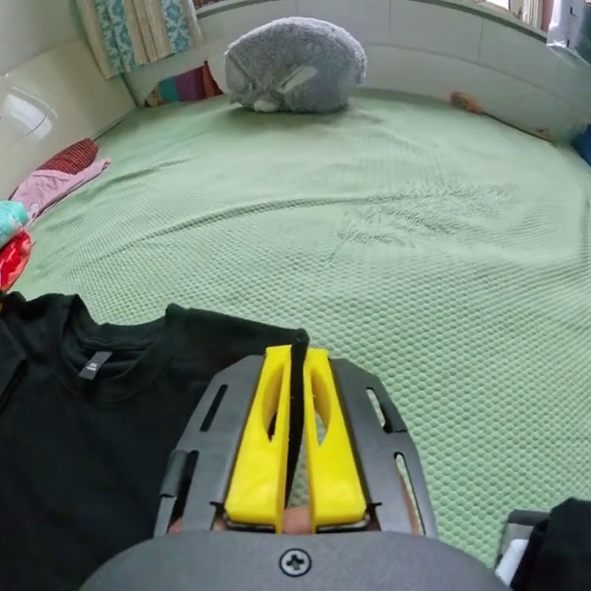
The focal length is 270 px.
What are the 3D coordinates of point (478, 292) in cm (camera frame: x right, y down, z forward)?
(19.3, -1.2, 24.9)

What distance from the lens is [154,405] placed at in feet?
0.696

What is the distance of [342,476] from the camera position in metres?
0.059

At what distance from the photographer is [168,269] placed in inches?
13.05

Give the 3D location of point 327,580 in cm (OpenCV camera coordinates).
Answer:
(0.6, 5.2, 3.0)

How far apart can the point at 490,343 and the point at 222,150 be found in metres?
0.656

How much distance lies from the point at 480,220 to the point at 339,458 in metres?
0.424

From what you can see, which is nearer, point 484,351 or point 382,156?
point 484,351

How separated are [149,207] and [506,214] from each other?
2.027 feet

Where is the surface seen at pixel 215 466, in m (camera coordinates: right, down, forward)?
(-0.022, 0.044, 0.060)

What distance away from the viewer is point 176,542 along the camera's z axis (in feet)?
0.120

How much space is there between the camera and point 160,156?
66.2 centimetres

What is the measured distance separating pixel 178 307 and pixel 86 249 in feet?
1.106

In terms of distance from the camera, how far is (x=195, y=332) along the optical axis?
23.9cm

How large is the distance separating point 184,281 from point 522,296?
39.4 centimetres

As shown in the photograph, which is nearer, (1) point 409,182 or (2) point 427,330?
(2) point 427,330

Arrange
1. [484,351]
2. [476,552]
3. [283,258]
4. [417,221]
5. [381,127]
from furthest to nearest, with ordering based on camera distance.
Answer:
[381,127] > [417,221] > [283,258] > [484,351] > [476,552]

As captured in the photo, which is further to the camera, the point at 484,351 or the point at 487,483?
the point at 484,351

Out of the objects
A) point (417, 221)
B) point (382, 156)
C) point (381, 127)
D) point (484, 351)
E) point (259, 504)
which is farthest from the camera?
point (381, 127)

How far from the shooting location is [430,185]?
0.420 metres

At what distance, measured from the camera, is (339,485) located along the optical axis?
56 mm

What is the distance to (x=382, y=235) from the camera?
0.331 metres

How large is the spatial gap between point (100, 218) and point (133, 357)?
0.424 meters
